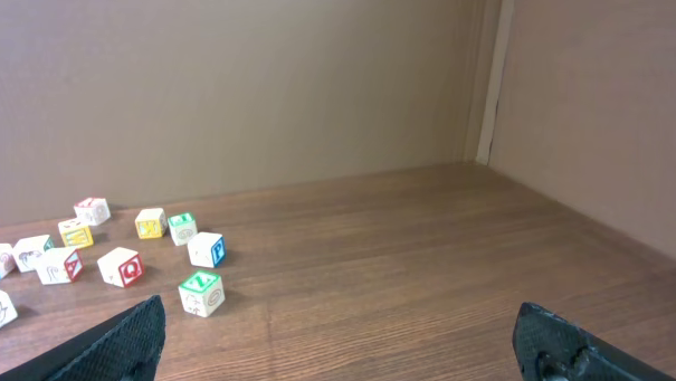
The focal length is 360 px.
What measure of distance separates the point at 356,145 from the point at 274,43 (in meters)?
0.22

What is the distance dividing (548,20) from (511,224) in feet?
1.10

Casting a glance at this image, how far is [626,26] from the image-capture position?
464 mm

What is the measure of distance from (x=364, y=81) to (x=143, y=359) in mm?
587

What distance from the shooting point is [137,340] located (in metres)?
0.08

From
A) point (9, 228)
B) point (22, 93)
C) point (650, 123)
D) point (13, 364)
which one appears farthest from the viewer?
point (9, 228)

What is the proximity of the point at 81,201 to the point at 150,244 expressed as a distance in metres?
0.17

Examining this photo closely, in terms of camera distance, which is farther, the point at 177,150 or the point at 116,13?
the point at 177,150

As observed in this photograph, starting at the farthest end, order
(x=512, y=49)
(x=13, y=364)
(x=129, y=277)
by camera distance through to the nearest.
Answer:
(x=512, y=49) > (x=129, y=277) > (x=13, y=364)

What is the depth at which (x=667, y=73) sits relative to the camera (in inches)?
16.81

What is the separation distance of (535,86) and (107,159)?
0.69 metres

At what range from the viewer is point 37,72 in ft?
1.55

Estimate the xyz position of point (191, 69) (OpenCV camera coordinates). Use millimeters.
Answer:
(-215, -177, 529)

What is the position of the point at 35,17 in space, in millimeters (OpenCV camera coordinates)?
(-381, -218, 452)

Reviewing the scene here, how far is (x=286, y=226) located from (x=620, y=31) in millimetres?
518

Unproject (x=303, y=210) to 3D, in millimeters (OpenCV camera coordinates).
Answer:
(-53, 31, 554)

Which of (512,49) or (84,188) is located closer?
(84,188)

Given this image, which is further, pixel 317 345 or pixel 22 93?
pixel 22 93

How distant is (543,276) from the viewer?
404mm

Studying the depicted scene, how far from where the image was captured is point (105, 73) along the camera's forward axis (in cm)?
49.7

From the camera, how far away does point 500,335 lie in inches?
12.90

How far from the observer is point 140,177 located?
56.4cm

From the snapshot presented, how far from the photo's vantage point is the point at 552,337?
0.259 feet
